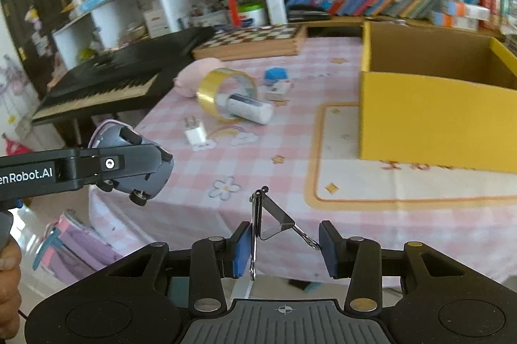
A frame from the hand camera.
[request] If the photo were cut vertically halfway between the toy car and the white tube, would the toy car be on the right or left piece?
[reply] Left
[request] Would the open yellow cardboard box located at (x=446, y=127) get closer to the centre if the camera's view shifted right?
[reply] Yes
[request] After a 90-degree clockwise rotation of the image, is the toy car positioned below or above the white tube?
[reply] Above
